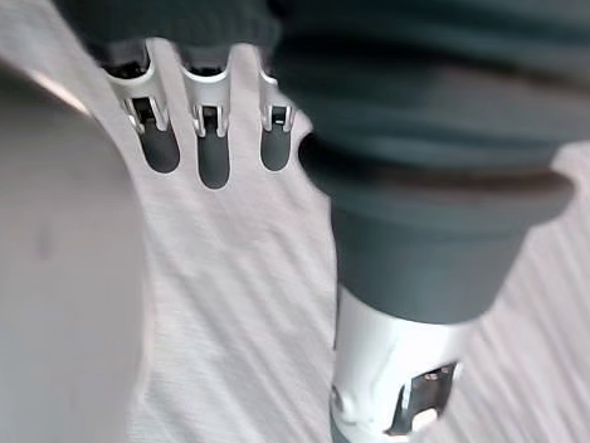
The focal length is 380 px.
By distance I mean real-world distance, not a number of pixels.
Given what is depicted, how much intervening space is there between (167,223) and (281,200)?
0.188m

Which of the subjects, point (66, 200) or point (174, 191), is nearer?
point (66, 200)

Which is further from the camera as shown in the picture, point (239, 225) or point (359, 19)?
point (239, 225)

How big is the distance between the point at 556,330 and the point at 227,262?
2.791 ft

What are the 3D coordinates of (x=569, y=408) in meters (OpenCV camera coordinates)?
(0.667, 0.457, 0.927)

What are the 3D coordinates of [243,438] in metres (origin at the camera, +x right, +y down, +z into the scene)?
(-0.077, 0.322, 0.537)

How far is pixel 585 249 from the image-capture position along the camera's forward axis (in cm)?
103.7

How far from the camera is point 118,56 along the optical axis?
119 millimetres

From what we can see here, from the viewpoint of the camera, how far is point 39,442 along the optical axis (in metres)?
0.127

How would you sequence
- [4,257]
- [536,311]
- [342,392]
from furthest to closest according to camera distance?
[536,311] > [4,257] > [342,392]

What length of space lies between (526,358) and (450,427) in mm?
268

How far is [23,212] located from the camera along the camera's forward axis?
12.6 centimetres

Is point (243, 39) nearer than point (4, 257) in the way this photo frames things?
Yes

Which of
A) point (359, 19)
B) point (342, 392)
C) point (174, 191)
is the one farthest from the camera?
point (174, 191)

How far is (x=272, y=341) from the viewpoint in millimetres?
584

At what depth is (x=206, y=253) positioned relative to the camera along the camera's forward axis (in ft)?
1.809

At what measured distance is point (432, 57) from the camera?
5.3 centimetres

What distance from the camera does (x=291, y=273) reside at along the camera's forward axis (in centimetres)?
61.7

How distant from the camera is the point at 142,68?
0.454 ft

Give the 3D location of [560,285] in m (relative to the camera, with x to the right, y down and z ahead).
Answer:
(0.653, 0.159, 0.966)

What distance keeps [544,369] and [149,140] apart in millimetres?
1048

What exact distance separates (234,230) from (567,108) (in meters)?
0.538

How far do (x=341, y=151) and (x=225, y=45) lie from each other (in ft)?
0.121
